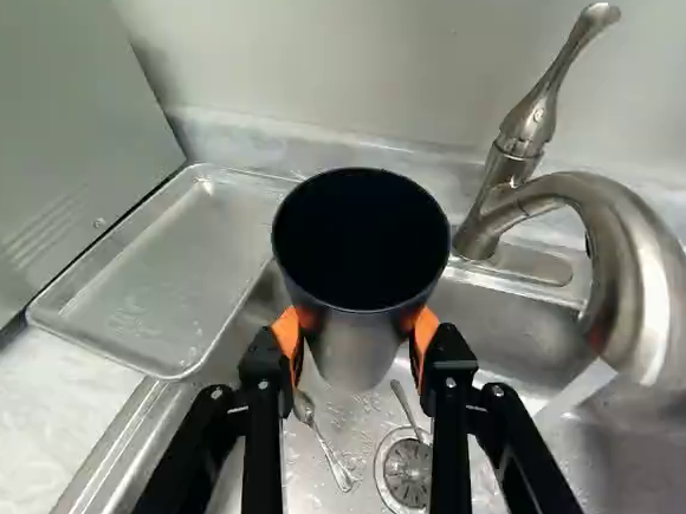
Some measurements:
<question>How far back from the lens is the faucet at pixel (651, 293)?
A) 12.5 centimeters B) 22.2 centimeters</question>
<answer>A) 12.5 centimeters</answer>
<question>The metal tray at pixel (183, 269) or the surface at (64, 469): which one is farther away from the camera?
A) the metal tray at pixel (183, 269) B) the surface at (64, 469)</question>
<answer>A) the metal tray at pixel (183, 269)</answer>
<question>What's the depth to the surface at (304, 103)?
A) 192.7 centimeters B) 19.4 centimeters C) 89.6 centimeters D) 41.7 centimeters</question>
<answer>D) 41.7 centimeters</answer>
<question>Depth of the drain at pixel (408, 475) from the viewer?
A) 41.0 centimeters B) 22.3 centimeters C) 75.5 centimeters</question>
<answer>A) 41.0 centimeters</answer>
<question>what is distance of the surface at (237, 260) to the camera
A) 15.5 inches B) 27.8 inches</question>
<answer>A) 15.5 inches</answer>
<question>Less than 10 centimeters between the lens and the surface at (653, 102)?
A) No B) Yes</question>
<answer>A) No</answer>
